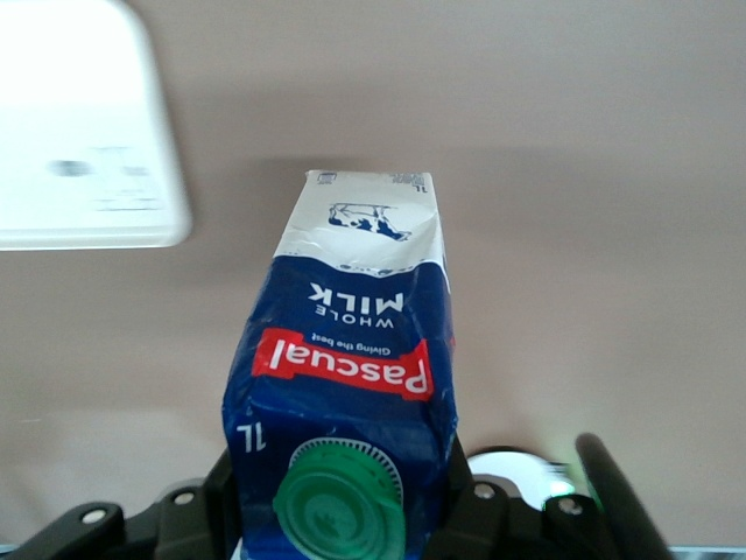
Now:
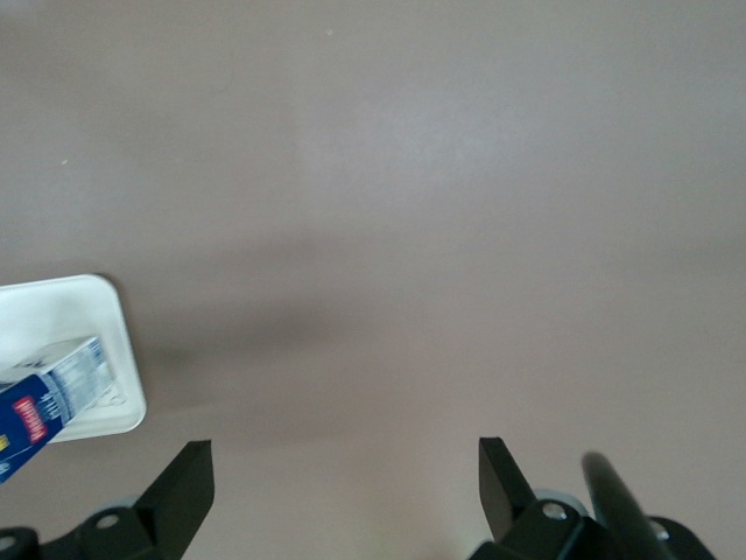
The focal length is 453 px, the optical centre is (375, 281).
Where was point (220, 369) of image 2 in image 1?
[299, 176]
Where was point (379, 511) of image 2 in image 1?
[473, 377]
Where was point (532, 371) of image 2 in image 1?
[727, 232]
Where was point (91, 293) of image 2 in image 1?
[109, 30]
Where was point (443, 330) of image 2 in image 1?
[628, 157]
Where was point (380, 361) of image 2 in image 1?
[525, 191]
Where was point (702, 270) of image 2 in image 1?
out of view
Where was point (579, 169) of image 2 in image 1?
out of view
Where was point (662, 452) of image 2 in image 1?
out of view
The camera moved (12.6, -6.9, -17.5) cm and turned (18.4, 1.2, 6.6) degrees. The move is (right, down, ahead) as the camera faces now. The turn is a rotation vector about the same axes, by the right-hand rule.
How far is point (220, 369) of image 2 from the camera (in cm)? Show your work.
In image 1: (299, 176)
Lens distortion: small
With the camera's turn undone = (299, 176) rotated by (-18.4, -1.2, -6.6) degrees = (288, 333)
Parallax in x = 288 - 220 = 68 px
Pixels from centre = 288 - 375 = -87 px
Depth = (focal length * move right - pixels from centre * move ahead) / parallax = (453 * 12.6 - (-87) * (-17.5)) / 68 = (5707.8 - 1522.5) / 68 = 4185.3 / 68 = 61.5 cm
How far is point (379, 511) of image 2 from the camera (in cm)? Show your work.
In image 1: (473, 377)
Lens distortion: small
With the camera's turn undone = (473, 377) rotated by (-18.4, -1.2, -6.6) degrees = (496, 531)
Parallax in x = 496 - 379 = 117 px
Pixels from centre = 496 - 375 = 121 px
Depth = (focal length * move right - pixels from centre * move ahead) / parallax = (453 * 12.6 - 121 * (-17.5)) / 117 = (5707.8 - (-2117.5)) / 117 = 7825.3 / 117 = 66.9 cm
